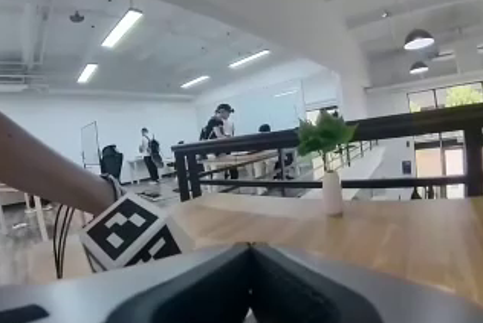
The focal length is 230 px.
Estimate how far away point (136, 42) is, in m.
4.409
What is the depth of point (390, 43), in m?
4.989
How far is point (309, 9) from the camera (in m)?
3.357
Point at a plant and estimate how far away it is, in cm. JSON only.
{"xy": [324, 137], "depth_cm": 56.2}
